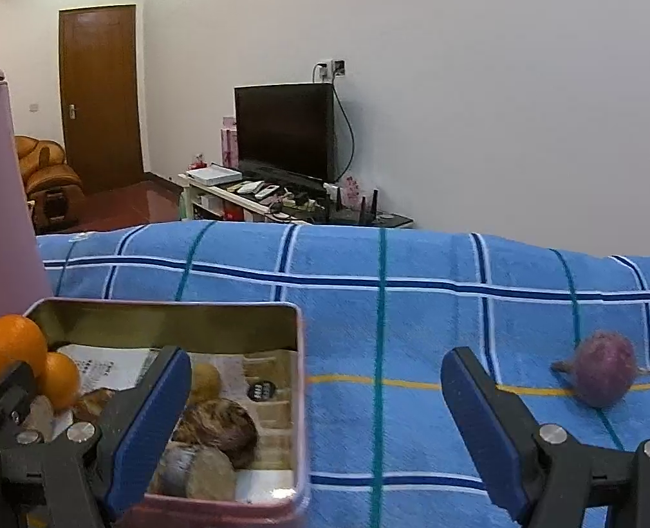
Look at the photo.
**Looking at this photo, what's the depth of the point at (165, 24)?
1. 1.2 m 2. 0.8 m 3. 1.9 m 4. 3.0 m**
4

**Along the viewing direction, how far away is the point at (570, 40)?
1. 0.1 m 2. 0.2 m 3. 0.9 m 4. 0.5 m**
3

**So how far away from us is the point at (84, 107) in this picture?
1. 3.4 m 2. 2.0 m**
1

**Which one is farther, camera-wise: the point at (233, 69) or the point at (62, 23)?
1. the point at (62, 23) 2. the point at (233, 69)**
1

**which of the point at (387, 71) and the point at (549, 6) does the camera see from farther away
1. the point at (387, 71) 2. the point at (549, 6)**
1

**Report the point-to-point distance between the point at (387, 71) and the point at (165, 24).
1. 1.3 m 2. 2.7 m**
2

